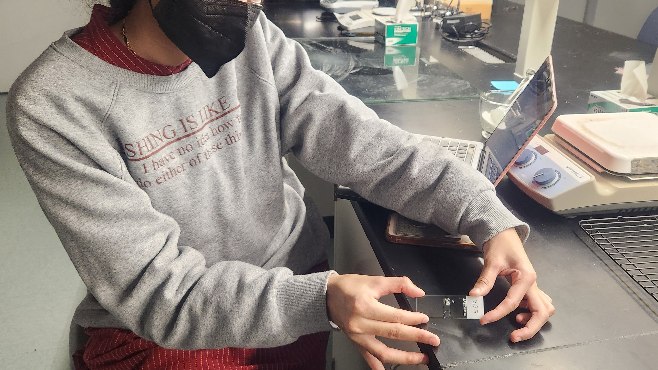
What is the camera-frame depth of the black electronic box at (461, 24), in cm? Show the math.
Edges: (440, 24), (481, 24)
True size across the view ≈ 16.3 cm
Size in the image = 481 - 440 = 41 px
Focal length ≈ 550 px
Depth = focal length * true size / size in the image = 550 * 16.3 / 41 = 218.7 cm
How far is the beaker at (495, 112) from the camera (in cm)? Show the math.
Edges: (493, 89), (488, 137)
True size across the view ≈ 10.2 cm
Size in the image = sqrt((493 - 488)^2 + (137 - 89)^2) = 48 px
Depth = focal length * true size / size in the image = 550 * 10.2 / 48 = 116.9 cm
